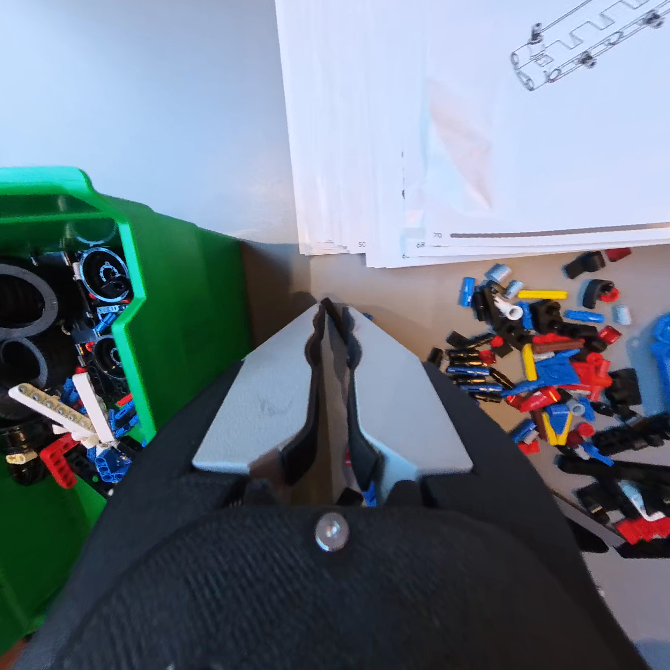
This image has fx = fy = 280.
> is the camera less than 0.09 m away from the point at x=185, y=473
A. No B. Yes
B
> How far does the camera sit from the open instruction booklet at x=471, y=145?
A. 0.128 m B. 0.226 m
A
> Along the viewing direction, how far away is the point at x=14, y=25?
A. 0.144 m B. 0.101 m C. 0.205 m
A
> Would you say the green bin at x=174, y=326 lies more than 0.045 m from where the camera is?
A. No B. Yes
B
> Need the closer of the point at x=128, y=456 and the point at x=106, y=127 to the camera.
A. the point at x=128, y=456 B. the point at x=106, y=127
B
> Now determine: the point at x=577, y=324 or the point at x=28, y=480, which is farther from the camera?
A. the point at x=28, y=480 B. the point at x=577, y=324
A
